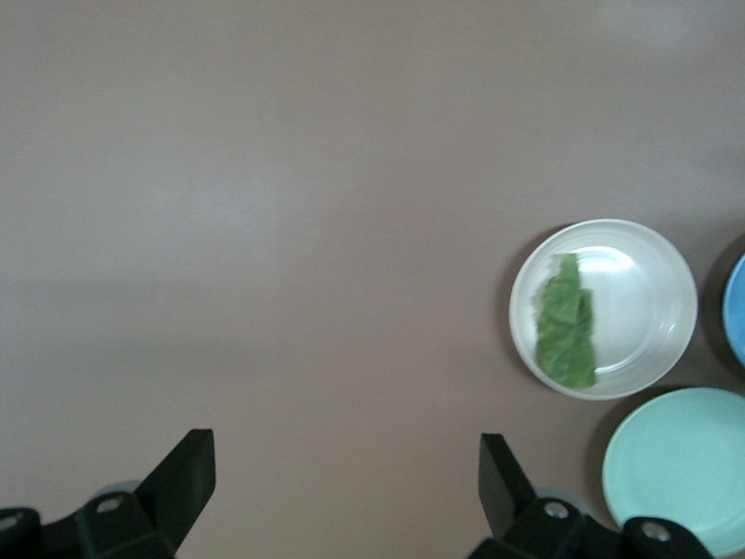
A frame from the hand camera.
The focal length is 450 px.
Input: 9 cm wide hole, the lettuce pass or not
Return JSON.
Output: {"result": true}
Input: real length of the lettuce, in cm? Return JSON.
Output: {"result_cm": 14.2}
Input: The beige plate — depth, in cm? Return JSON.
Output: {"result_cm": 49.7}
